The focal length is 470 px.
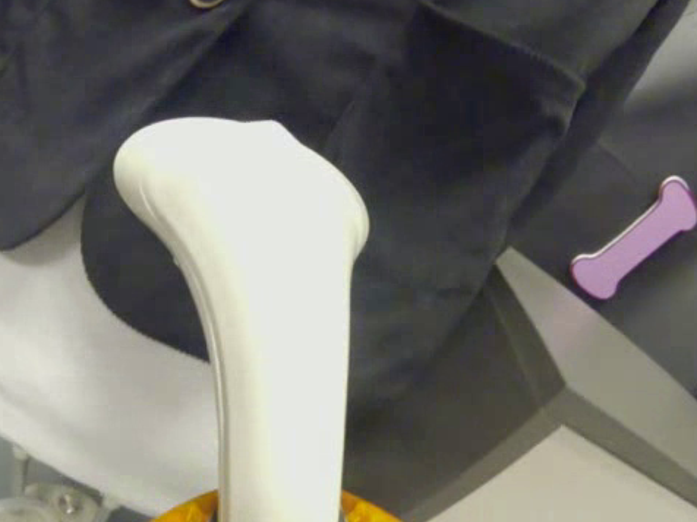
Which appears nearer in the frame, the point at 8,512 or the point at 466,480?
the point at 466,480

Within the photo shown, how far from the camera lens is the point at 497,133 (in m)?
0.204

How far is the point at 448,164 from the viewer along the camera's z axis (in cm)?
21.1

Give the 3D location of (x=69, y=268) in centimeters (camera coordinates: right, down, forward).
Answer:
(-14.2, 0.1, 21.3)

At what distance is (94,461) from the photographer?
0.243 m

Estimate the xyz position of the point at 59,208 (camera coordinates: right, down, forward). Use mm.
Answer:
(-133, -32, 189)

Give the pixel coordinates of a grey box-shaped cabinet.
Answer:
[624,461]

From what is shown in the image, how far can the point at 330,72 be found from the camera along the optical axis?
197 millimetres

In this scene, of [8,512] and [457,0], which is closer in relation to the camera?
[457,0]

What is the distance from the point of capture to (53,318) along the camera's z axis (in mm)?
218

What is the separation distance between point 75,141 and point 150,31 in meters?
0.068

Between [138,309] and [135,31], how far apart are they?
15.7 cm

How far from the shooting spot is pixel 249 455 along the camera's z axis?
104mm

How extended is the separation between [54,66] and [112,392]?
0.204 m

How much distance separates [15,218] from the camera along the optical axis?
187 millimetres

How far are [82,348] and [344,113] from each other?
19.4 centimetres

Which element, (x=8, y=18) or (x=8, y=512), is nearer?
(x=8, y=18)

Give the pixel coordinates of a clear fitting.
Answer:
(51, 512)

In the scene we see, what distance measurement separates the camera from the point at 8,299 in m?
0.212
